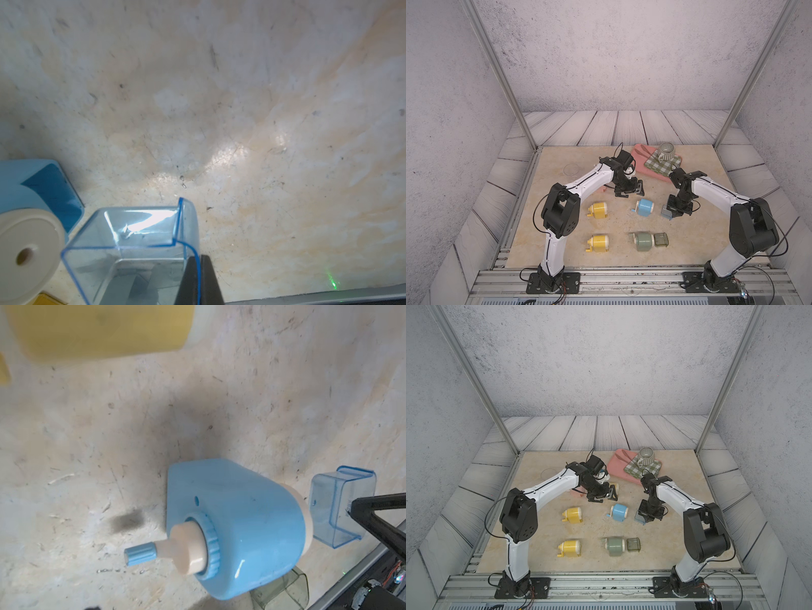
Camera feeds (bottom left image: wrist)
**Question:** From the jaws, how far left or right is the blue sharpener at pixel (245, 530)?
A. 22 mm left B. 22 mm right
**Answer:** B

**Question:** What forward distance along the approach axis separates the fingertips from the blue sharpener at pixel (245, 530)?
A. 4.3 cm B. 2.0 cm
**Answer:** A

